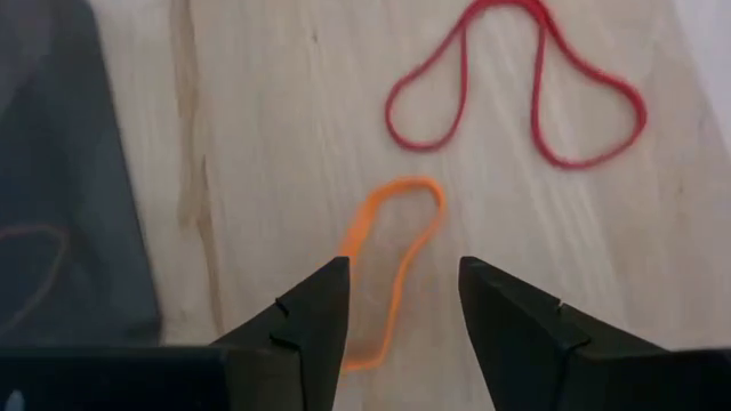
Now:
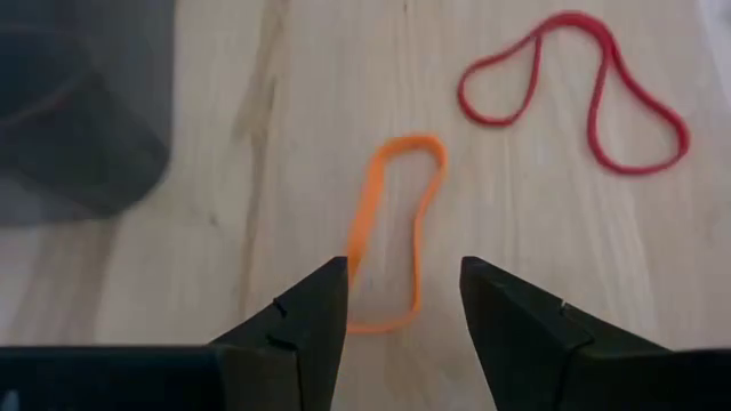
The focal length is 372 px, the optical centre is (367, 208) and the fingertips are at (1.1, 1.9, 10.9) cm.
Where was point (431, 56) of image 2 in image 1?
[352, 85]
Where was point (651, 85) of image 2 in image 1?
[597, 54]
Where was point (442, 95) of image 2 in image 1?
[370, 126]
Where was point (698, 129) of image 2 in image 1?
[654, 93]
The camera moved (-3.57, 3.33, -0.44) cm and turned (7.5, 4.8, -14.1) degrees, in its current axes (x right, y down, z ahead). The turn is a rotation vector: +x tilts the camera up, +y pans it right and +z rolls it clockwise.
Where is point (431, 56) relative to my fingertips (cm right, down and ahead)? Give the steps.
Match in image 1: (352, 85)
Lens distortion: small
With the camera's turn undone = (352, 85) rotated by (-7.5, -4.8, 14.1) degrees = (346, 133)
Parallax in x = 346 - 431 = -85 px
Pixels from centre = 346 - 367 = -21 px
Depth = (focal length × move right - pixels from centre × move ahead) / parallax = (372 × (-3.57) - (-21) × (-0.44)) / (-85) = (-1328.04 - 9.24) / (-85) = -1337.28 / (-85) = 15.7 cm
Right of the camera = (x - centre x) × depth / focal length = (431 - 367) × 15.7 / 372 = 2.7 cm
Down from the camera = (y - centre y) × depth / focal length = (56 - 208) × 15.7 / 372 = -6.4 cm
Offset = (right, down, depth) - fingertips = (2.7, -6.4, 15.7) - (1.1, 1.9, 10.9) = (1.6, -8.3, 4.8) cm
Between the fingers? no
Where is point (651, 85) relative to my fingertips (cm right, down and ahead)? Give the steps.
Match in image 1: (597, 54)
Lens distortion: small
With the camera's turn undone = (597, 54) rotated by (-7.5, -4.8, 14.1) degrees = (571, 165)
Parallax in x = 571 - 651 = -80 px
Pixels from centre = 571 - 367 = 204 px
Depth = (focal length × move right - pixels from centre × move ahead) / parallax = (372 × (-3.57) - 204 × (-0.44)) / (-80) = (-1328.04 - (-89.76)) / (-80) = -1238.28 / (-80) = 15.5 cm
Right of the camera ≈ 12.0 cm
Down from the camera ≈ -5.2 cm
Offset = (right, down, depth) - fingertips = (12.0, -5.2, 15.5) - (1.1, 1.9, 10.9) = (10.9, -7.1, 4.6) cm
Between the fingers? no
